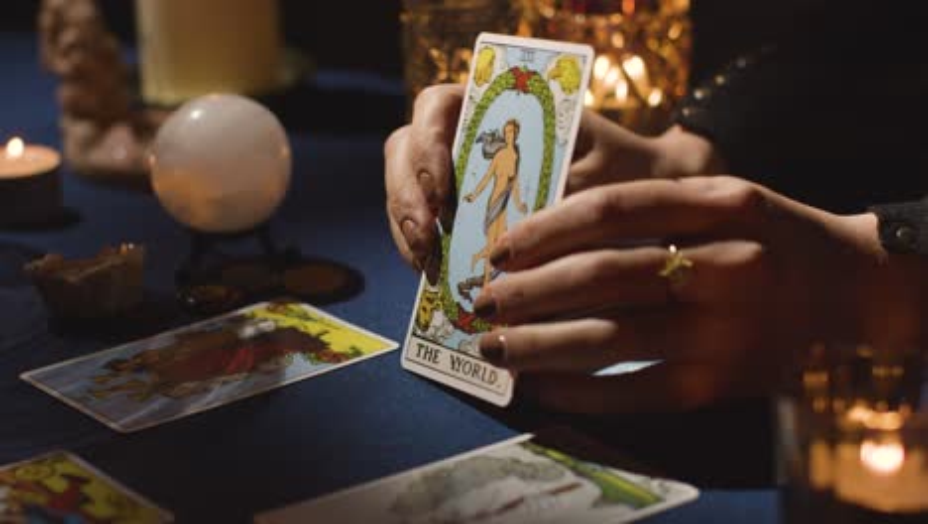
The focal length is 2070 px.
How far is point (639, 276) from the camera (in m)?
0.607
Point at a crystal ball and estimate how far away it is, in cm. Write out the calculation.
Pixel: (221, 163)
Opposite edges: (153, 187), (286, 139)
Apparent size = sqrt((286 - 153)^2 + (187 - 139)^2) = 141 px
Physical size: about 5.1 cm
Distance from the camera = focal length * physical size / apparent size = 2070 * 5.1 / 141 = 74.9 cm
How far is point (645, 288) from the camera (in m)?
0.608
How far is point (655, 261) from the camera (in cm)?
60.7
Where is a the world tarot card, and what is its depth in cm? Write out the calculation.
Pixel: (494, 197)
Opposite edges: (439, 380), (542, 42)
Apparent size = sqrt((542 - 439)^2 + (380 - 42)^2) = 353 px
Physical size: about 11.1 cm
Distance from the camera = focal length * physical size / apparent size = 2070 * 11.1 / 353 = 65.1 cm
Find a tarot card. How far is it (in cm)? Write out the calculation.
Pixel: (209, 366)
Opposite edges: (22, 378), (391, 342)
Apparent size = sqrt((391 - 22)^2 + (378 - 342)^2) = 371 px
Physical size: about 12.1 cm
Distance from the camera = focal length * physical size / apparent size = 2070 * 12.1 / 371 = 67.5 cm
